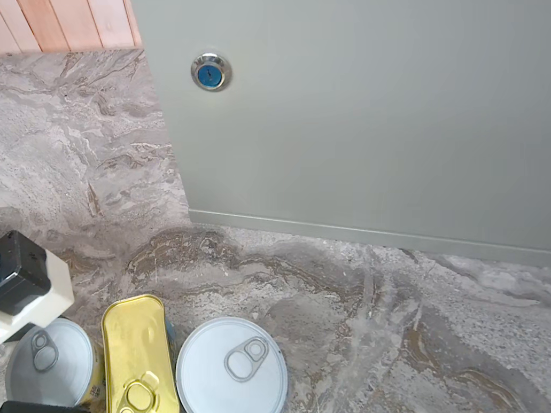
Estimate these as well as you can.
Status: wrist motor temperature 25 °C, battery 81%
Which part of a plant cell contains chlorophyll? The chloroplasts
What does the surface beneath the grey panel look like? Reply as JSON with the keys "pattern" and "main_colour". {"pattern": "marbled", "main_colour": "grey"}
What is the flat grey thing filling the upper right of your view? A grey metal panel with a lock
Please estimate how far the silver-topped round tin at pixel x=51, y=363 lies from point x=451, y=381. 30.0 cm
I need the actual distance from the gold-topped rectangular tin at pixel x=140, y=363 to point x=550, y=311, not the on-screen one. 30.9 cm
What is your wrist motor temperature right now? My wrist motor temperature is 25 °C.
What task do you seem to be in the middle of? I seem to be handling or sorting food tins, though the exact goal isn't clear from one photo.
